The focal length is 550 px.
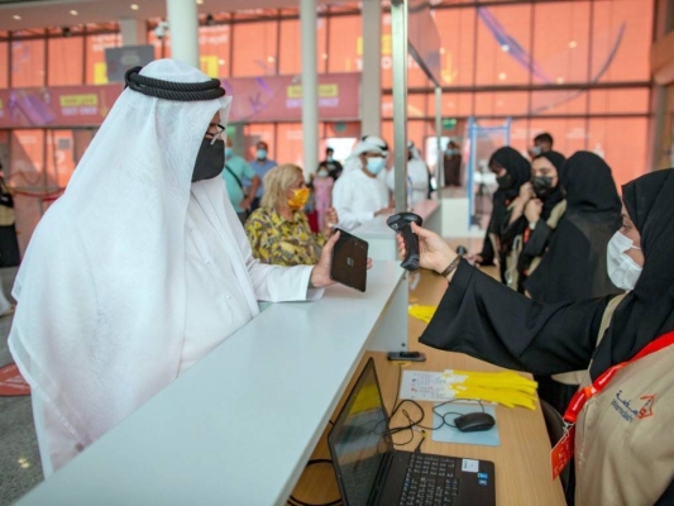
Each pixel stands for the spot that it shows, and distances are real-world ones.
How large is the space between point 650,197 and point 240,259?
107 centimetres

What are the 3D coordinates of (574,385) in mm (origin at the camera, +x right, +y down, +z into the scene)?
(1053, 585, 2419)

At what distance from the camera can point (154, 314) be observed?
1.30m

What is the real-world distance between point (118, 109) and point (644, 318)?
1.36m

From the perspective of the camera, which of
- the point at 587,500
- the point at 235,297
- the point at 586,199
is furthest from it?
the point at 586,199

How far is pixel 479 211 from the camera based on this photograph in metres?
10.4

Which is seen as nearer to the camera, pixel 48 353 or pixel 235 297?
pixel 48 353

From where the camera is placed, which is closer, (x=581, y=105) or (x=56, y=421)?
(x=56, y=421)

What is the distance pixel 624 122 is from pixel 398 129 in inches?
478

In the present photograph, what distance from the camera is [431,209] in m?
4.94

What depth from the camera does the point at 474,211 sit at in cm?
1019

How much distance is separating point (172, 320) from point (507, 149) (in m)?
3.77

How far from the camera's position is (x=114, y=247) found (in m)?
1.30

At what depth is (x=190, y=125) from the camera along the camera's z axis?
1.48 meters

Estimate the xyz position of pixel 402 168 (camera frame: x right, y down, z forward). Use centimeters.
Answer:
(34, -43, 284)

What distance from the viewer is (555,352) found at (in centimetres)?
153

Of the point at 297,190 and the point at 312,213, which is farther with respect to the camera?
the point at 312,213

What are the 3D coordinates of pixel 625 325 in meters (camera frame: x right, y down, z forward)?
(0.66, 0.17, 1.25)

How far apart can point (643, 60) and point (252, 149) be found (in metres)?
9.20

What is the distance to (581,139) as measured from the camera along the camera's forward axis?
12.9m

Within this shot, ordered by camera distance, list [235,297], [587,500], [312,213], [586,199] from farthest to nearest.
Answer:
[312,213] > [586,199] > [235,297] > [587,500]

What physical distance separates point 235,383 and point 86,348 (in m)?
0.51

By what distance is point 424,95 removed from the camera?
1339cm
